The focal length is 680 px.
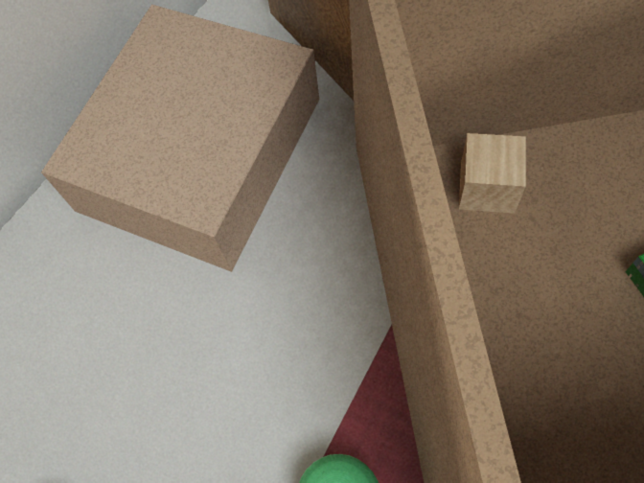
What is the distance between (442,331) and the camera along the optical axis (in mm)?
249

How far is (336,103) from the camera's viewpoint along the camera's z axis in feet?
1.813

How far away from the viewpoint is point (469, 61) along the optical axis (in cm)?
43.9

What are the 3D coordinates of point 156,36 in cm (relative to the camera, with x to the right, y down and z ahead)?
(-12.6, -15.6, 51.6)

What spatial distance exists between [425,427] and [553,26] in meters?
0.251

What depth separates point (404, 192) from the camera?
0.945 feet

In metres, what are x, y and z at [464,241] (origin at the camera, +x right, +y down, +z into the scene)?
(0.101, 0.000, 0.488)

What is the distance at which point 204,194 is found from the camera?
1.492 feet

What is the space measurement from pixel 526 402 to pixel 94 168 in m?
0.328

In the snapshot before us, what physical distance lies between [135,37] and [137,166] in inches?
4.55

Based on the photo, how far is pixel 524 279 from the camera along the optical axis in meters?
0.474

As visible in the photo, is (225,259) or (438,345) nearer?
(438,345)

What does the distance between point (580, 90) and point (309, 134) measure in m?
0.200

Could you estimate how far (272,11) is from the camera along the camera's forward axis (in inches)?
23.21

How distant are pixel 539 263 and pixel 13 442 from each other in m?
0.379

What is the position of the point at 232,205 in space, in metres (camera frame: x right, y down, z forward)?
(-0.060, -0.024, 0.453)

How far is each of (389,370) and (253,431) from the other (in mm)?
98

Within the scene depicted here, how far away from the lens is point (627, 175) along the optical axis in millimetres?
501

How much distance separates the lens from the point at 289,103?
1.613ft
